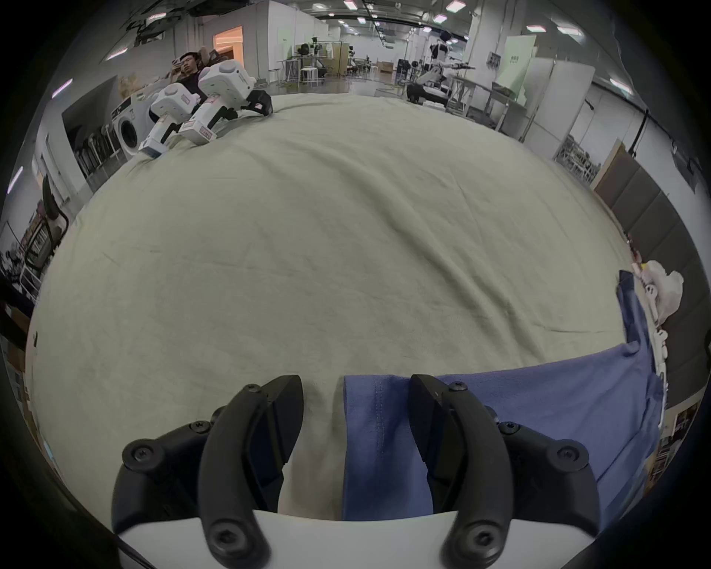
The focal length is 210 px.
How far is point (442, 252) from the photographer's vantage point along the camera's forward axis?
0.165m

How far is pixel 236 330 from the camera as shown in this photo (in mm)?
119

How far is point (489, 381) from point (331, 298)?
0.123 metres

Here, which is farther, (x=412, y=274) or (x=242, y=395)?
(x=412, y=274)

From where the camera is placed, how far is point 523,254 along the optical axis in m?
0.178

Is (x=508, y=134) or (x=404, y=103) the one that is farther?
(x=508, y=134)

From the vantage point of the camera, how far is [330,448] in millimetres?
90

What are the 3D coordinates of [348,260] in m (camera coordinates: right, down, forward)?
(-0.006, -0.018, 0.152)

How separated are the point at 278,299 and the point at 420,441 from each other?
11.9 centimetres

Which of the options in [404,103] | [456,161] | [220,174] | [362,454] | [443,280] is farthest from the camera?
[404,103]

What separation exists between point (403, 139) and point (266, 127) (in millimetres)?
264

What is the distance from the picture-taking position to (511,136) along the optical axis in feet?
7.222

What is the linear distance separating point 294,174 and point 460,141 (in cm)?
37.8

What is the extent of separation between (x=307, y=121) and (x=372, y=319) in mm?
414

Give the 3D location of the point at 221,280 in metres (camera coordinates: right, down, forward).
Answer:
(-0.100, -0.003, 0.136)

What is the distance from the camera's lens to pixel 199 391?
9.6 centimetres

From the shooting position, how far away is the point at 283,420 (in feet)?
0.271

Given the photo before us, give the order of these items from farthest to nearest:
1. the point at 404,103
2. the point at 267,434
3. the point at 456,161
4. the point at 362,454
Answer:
1. the point at 404,103
2. the point at 456,161
3. the point at 362,454
4. the point at 267,434

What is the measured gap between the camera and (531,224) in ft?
0.697

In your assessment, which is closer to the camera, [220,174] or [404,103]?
[220,174]

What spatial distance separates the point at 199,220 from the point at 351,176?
6.63 inches

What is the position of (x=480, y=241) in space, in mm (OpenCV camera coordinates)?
(121, -42, 178)

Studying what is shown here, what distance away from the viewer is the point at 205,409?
9.1 cm
